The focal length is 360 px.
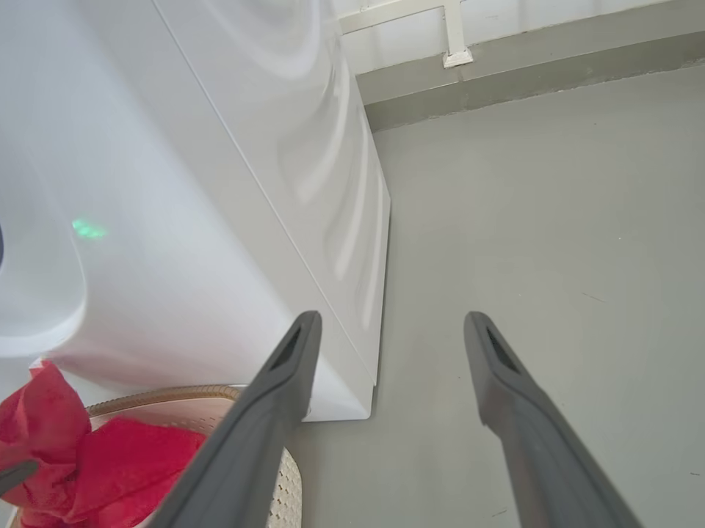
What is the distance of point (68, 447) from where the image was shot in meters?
0.299

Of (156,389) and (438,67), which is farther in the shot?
(438,67)

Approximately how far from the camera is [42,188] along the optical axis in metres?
0.204

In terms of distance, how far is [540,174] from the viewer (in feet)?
2.036

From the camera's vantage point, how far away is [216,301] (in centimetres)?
25.7

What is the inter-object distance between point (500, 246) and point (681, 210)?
0.843 feet

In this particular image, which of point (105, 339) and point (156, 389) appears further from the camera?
point (156, 389)

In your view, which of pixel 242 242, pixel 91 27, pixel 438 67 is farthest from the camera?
pixel 438 67

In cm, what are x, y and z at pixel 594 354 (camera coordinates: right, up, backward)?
(27.4, -10.3, -38.6)

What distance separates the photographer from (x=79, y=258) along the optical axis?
23.9 centimetres

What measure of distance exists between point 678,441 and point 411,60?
0.965 m

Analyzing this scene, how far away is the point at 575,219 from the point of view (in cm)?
52.5

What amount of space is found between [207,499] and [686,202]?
0.672 m

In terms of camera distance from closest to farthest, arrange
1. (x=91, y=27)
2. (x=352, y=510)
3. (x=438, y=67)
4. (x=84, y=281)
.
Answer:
1. (x=91, y=27)
2. (x=84, y=281)
3. (x=352, y=510)
4. (x=438, y=67)

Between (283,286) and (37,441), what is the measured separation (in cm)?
22.3

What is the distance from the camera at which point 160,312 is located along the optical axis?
0.274m

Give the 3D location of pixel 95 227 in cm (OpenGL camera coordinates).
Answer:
(-14.7, 2.1, -21.5)

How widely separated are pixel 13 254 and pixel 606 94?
96.8cm

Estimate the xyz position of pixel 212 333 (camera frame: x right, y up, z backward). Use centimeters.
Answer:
(-10.8, -5.4, -28.8)

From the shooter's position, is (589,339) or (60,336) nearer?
(60,336)

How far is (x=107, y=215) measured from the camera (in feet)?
0.673

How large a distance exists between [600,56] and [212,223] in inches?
36.03

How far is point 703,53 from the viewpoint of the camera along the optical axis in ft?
2.235
